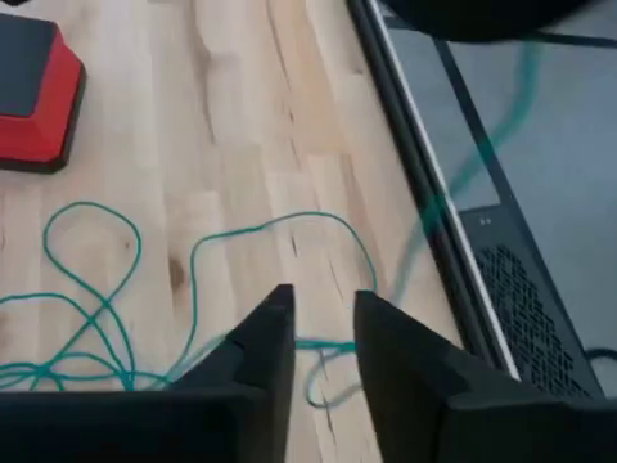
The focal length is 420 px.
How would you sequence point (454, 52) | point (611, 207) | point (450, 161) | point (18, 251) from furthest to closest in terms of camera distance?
point (454, 52) > point (611, 207) > point (450, 161) > point (18, 251)

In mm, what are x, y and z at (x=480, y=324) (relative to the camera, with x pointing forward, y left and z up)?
(343, -138, -76)

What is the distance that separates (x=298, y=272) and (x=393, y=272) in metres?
0.085

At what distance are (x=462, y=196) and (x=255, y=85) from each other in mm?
1196

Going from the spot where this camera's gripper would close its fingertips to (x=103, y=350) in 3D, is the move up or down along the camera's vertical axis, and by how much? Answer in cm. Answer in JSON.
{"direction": "down", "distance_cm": 6.0}

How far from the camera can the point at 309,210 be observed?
361mm

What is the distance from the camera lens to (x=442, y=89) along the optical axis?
1651mm

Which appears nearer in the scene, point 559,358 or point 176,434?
point 176,434

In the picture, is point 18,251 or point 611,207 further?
point 611,207

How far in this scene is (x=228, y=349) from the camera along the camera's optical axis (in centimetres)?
6.9

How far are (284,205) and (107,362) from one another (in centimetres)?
18.0

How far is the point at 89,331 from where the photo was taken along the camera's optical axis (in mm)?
271

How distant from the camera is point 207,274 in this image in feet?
1.021

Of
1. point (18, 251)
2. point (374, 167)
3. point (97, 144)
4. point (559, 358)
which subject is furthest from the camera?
point (559, 358)

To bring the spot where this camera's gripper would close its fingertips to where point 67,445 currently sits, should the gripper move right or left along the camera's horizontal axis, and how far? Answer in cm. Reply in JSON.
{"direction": "left", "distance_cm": 2.6}

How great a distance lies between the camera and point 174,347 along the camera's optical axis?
11.13 inches

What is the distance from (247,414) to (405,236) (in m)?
0.352

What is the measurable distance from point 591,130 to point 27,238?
211.7 cm

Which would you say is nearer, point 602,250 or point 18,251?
point 18,251

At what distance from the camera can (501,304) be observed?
59.8cm

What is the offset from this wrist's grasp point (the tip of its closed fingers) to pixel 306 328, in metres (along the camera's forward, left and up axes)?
(0.206, 0.007, -0.055)

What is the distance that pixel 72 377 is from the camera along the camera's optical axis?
0.257m

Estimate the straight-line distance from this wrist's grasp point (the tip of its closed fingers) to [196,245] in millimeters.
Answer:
227

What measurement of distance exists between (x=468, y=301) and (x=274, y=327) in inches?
12.00

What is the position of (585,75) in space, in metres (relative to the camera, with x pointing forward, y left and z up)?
(1.976, -1.275, 0.722)

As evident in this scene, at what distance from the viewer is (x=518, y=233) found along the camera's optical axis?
2.186 feet

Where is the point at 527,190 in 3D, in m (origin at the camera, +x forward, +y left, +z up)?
(1.550, -0.794, 0.147)
